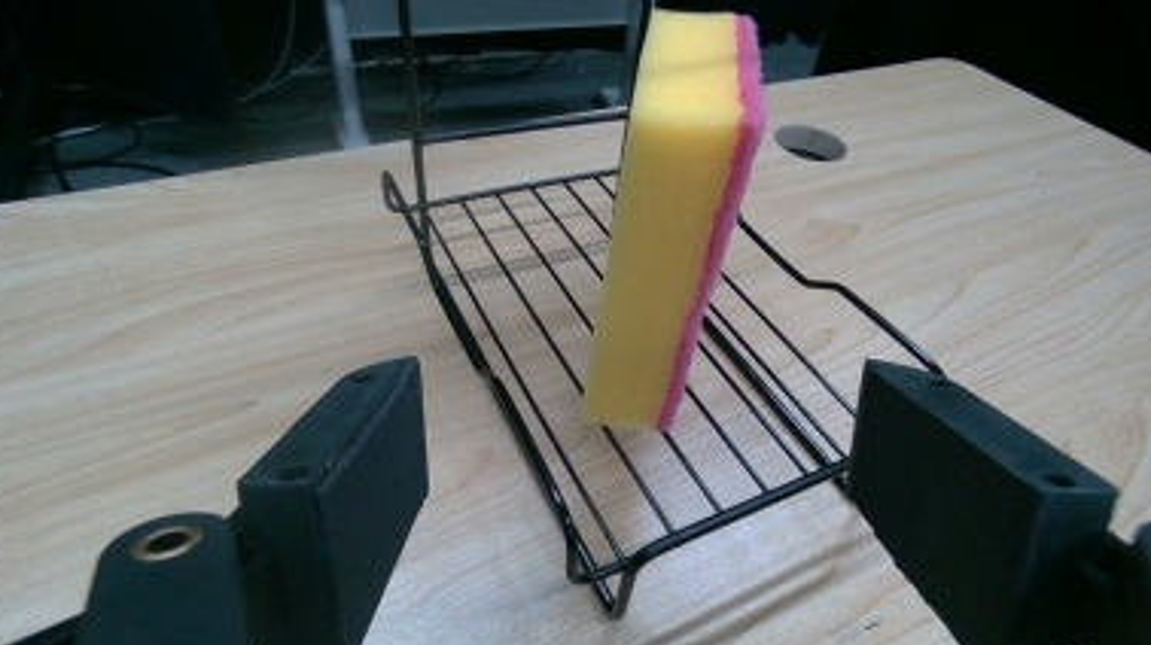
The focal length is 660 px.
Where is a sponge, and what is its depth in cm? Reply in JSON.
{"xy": [677, 229], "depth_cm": 16.5}
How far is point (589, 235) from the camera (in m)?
0.350
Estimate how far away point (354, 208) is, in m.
0.348
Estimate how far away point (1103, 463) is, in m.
0.276
